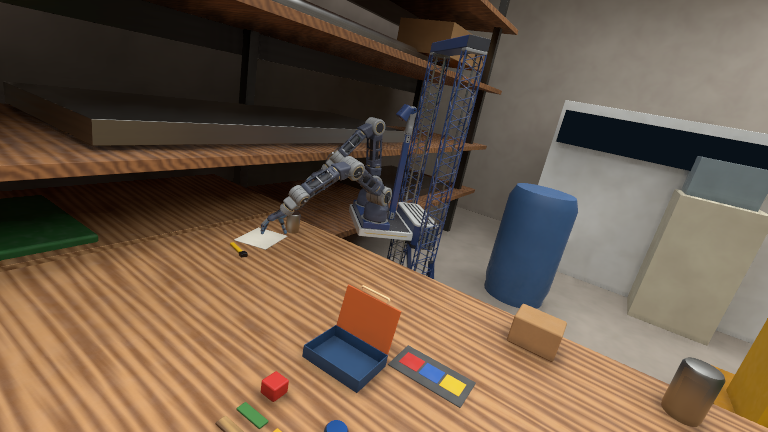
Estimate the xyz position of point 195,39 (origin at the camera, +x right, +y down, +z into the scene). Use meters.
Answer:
(-1.272, -1.191, 2.578)

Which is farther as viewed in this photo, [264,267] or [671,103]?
[671,103]

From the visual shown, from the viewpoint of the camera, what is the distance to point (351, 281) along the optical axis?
5.704 feet

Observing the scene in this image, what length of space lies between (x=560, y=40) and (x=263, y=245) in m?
5.290

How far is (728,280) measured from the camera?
3.320 meters

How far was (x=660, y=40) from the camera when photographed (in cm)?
476.7

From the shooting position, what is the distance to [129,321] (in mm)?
1216

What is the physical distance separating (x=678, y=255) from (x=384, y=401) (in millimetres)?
3586

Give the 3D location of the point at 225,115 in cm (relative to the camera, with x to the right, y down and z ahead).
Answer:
(-89.7, -56.9, 216.2)

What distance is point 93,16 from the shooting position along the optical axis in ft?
6.846

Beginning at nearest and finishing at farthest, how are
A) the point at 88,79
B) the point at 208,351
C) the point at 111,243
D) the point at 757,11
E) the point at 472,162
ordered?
1. the point at 208,351
2. the point at 111,243
3. the point at 88,79
4. the point at 757,11
5. the point at 472,162

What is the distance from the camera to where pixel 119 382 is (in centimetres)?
99.4

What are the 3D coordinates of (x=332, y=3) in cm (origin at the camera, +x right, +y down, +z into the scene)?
(-54.8, -226.0, 406.1)

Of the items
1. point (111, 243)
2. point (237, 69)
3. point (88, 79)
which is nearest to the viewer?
point (111, 243)

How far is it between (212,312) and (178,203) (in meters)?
1.163

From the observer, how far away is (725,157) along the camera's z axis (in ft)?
11.525

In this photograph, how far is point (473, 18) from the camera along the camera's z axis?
4.215 m

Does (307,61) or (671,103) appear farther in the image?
(671,103)

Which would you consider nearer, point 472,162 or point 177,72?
point 177,72

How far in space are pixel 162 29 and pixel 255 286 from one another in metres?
1.890

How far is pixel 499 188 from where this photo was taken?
6134 millimetres

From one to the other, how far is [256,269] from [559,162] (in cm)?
377.4

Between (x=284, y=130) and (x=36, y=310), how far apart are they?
4.543 feet
